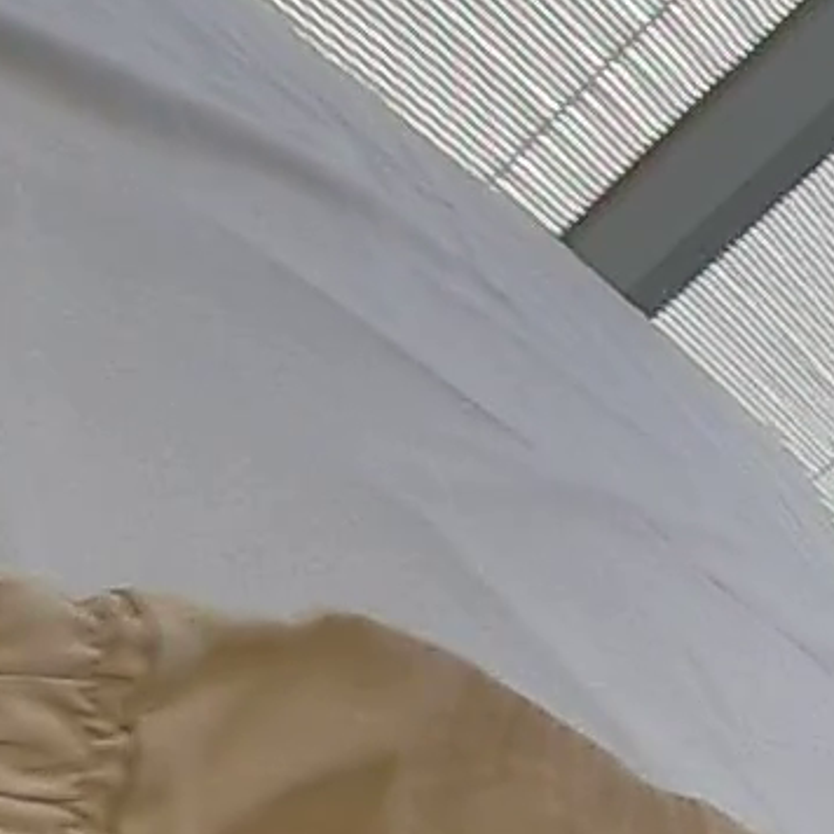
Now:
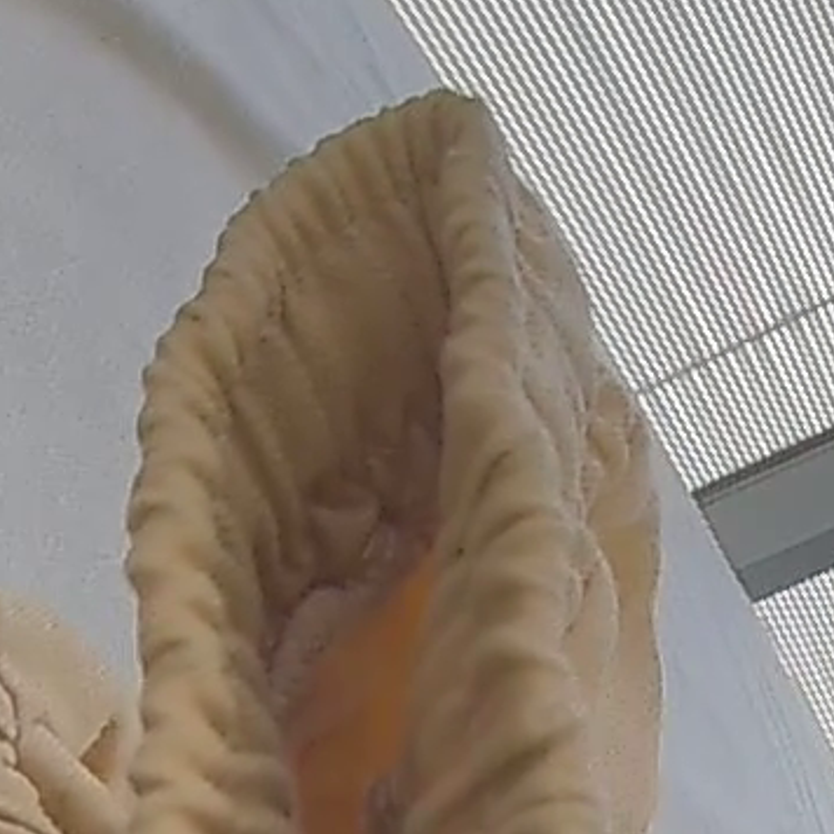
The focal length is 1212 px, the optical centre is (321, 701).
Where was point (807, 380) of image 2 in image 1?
[647, 98]
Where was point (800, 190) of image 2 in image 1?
out of view
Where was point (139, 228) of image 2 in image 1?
out of view
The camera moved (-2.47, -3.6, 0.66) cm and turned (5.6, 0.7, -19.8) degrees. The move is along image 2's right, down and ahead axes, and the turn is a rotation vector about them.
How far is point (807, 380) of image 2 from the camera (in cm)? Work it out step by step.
In image 1: (647, 98)
Lens distortion: too large to triangulate
Estimated depth ~ 139.2 cm
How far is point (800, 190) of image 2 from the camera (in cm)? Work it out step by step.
In image 1: out of view, so can't triangulate
Estimated depth ~ 122.0 cm
